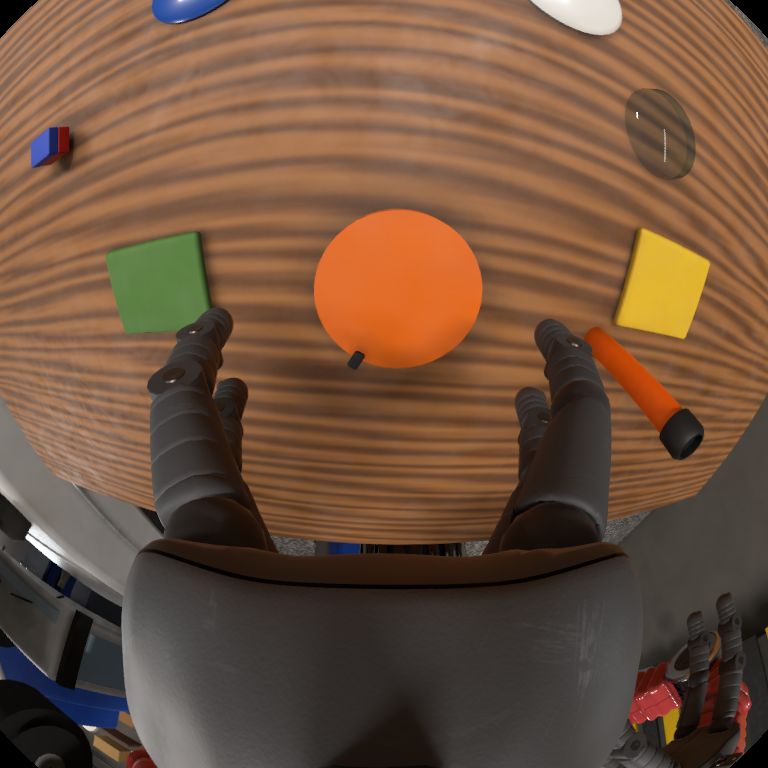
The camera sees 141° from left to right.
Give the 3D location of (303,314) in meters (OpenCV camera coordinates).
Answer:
(-0.067, -0.058, 0.250)

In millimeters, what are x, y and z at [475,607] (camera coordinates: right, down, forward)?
(10, 24, 27)

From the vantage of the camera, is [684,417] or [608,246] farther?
[608,246]

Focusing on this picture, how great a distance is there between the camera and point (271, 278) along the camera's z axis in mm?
231

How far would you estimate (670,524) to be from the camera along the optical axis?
1.973 meters

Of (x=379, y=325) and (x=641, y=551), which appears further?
(x=641, y=551)

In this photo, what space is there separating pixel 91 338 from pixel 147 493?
0.327 metres

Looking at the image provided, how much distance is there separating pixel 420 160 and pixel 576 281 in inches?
6.50

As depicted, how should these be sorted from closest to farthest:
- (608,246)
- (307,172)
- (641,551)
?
(307,172) → (608,246) → (641,551)

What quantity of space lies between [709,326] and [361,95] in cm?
45.9

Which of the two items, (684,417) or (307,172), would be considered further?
(307,172)

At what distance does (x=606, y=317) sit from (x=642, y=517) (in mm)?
3693

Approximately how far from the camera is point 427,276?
0.600ft

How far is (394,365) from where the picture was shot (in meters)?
0.220

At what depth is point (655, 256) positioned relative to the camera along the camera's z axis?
0.194m

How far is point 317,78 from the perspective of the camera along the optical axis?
5.51 inches

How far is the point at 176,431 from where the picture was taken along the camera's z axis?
0.055 metres

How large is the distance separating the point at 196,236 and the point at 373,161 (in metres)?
0.149

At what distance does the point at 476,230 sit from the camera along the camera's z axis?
8.22 inches

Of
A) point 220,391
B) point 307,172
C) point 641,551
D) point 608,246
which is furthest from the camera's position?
point 641,551

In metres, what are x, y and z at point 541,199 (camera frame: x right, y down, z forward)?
(0.122, -0.143, 0.190)

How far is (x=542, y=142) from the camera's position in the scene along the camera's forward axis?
0.163 metres

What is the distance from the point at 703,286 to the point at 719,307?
0.076 meters
